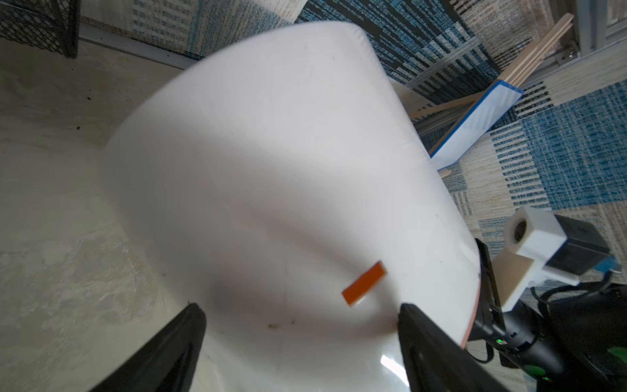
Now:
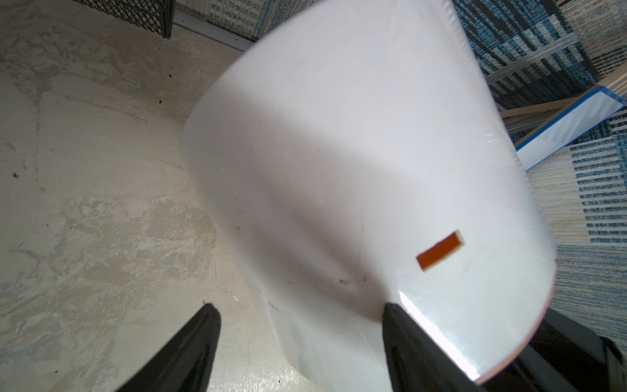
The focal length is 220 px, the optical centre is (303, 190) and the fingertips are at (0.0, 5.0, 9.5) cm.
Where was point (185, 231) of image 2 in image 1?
[122, 268]
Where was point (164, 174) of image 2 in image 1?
[90, 208]
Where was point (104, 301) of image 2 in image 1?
[19, 370]
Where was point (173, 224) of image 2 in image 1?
[106, 262]
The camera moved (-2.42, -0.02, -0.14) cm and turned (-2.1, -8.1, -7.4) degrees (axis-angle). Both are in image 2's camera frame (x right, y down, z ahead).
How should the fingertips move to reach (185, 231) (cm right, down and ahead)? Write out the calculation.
Match in image 1: (122, 268)
Lens distortion: small
Corrected for the turn = (122, 268) rotated by (2.1, 8.1, 7.4) degrees = (164, 233)
Disparity in x = 164 - 185 = -21 px
Pixels from centre = 164 - 303 = -139 px
Depth = (focal length × move right - pixels from centre × move ahead) / disparity = (220 × (-2.42) - (-139) × (-0.14)) / (-21) = (-532.4 - 19.46) / (-21) = -551.86 / (-21) = 26.3 cm
Right of the camera ≈ -14.1 cm
Down from the camera ≈ 4.6 cm
From the fingertips = (right, down, depth) - fingertips = (-14.1, 4.6, 26.3) - (0.0, 5.0, 9.5) = (-14.1, -0.4, 16.8) cm
Between the fingers? no
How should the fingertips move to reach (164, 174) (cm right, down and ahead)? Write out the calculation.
Match in image 1: (90, 208)
Lens distortion: small
Corrected for the turn = (90, 208) rotated by (2.1, 8.1, 7.4) degrees = (143, 176)
Disparity in x = 143 - 164 = -21 px
Pixels from centre = 143 - 303 = -160 px
Depth = (focal length × move right - pixels from centre × move ahead) / disparity = (220 × (-2.42) - (-160) × (-0.14)) / (-21) = (-532.4 - 22.4) / (-21) = -554.8 / (-21) = 26.4 cm
Right of the camera = (x - centre x) × depth / focal length = (164 - 303) × 26.4 / 220 = -16.7 cm
Down from the camera = (y - centre y) × depth / focal length = (174 - 190) × 26.4 / 220 = -1.9 cm
From the fingertips = (right, down, depth) - fingertips = (-16.7, -1.9, 26.4) - (0.0, 5.0, 9.5) = (-16.7, -6.9, 16.9) cm
Between the fingers? no
